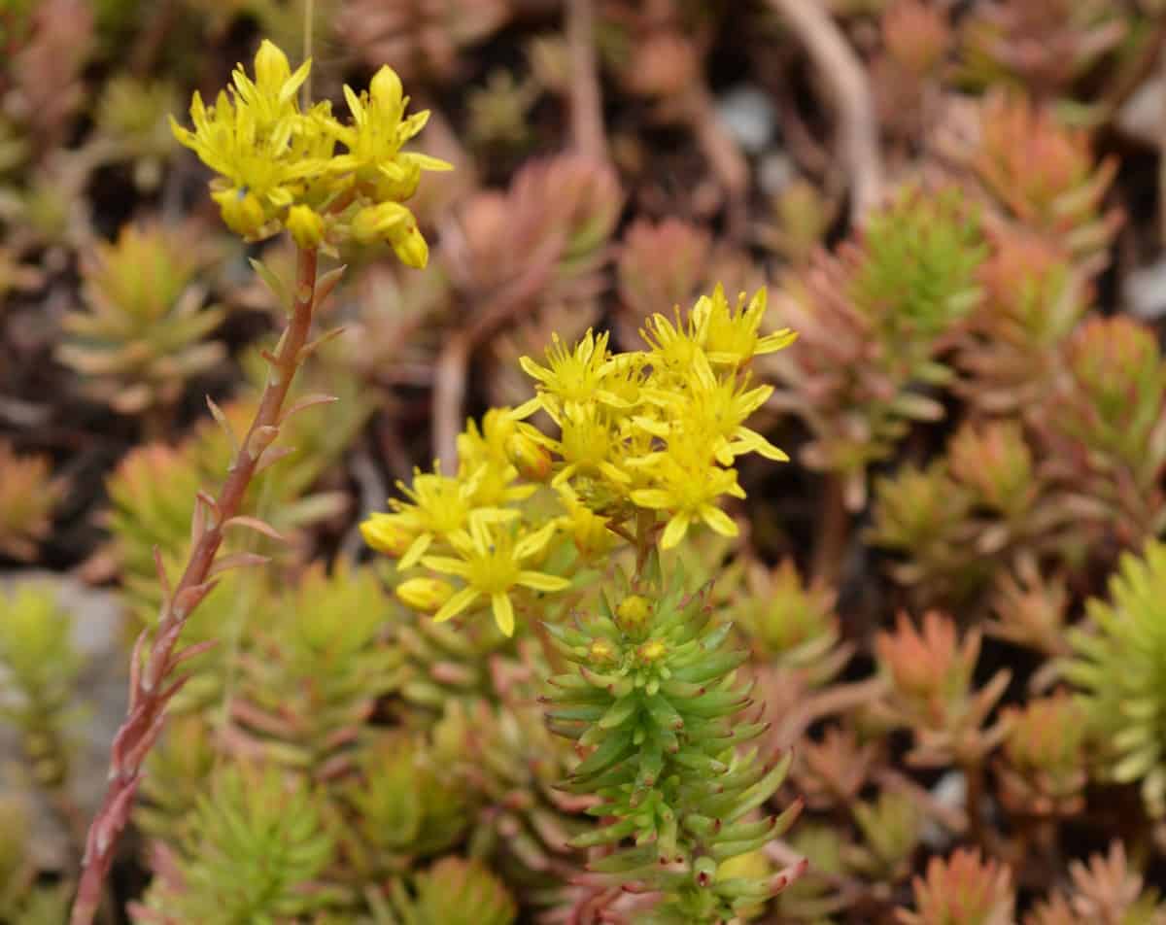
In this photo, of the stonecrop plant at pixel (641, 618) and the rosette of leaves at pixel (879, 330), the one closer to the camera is the stonecrop plant.
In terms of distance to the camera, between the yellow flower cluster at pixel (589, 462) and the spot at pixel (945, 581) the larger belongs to the spot at pixel (945, 581).
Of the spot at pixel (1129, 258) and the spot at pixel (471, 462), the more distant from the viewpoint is the spot at pixel (1129, 258).
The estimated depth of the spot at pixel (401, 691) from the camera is 24.0 centimetres.
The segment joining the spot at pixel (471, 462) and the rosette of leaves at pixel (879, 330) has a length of 8.4 centimetres.
